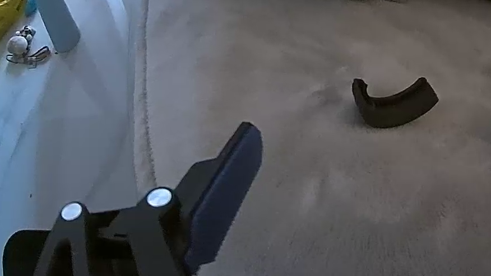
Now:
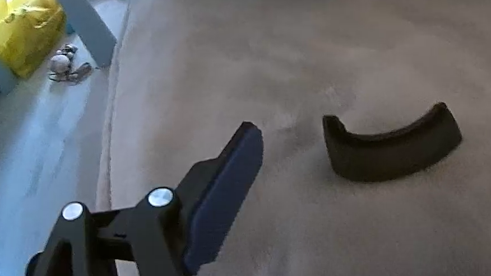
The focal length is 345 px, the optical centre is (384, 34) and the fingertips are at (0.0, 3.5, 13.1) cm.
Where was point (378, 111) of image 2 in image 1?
[379, 85]
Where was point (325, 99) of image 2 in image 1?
[341, 75]
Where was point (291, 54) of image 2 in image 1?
[312, 42]
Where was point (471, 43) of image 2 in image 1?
[438, 45]
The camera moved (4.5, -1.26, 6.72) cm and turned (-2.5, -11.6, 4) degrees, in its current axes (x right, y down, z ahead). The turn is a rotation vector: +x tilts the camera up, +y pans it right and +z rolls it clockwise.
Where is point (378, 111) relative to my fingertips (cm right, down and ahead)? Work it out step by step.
In image 1: (379, 85)
Lens distortion: small
With the camera's turn undone = (379, 85) rotated by (2.5, 11.6, -4) degrees = (453, 68)
Parallax in x = 453 - 378 = 75 px
Pixels from centre = 453 - 384 = 69 px
Depth = (focal length * move right - pixels from centre * move ahead) / parallax = (345 * 4.5 - 69 * 6.72) / 75 = (1552.5 - 463.68) / 75 = 1088.82 / 75 = 14.5 cm
Right of the camera = (x - centre x) * depth / focal length = (378 - 384) * 14.5 / 345 = -0.3 cm
Down from the camera = (y - centre y) * depth / focal length = (111 - 34) * 14.5 / 345 = 3.2 cm
Offset = (right, down, depth) - fingertips = (-0.3, 3.2, 14.5) - (0.0, 3.5, 13.1) = (-0.3, -0.3, 1.4) cm
Between the fingers? maybe
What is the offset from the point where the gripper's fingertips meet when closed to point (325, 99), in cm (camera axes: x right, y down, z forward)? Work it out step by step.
In image 1: (341, 75)
Lens distortion: small
With the camera's turn undone = (341, 75) rotated by (2.5, 11.6, -4) degrees = (414, 60)
Parallax in x = 414 - 325 = 89 px
Pixels from centre = 414 - 384 = 30 px
Depth = (focal length * move right - pixels from centre * move ahead) / parallax = (345 * 4.5 - 30 * 6.72) / 89 = (1552.5 - 201.6) / 89 = 1350.9 / 89 = 15.2 cm
Right of the camera = (x - centre x) * depth / focal length = (325 - 384) * 15.2 / 345 = -2.6 cm
Down from the camera = (y - centre y) * depth / focal length = (99 - 34) * 15.2 / 345 = 2.9 cm
Offset = (right, down, depth) - fingertips = (-2.6, 2.9, 15.2) - (0.0, 3.5, 13.1) = (-2.6, -0.6, 2.1) cm
Between the fingers? no
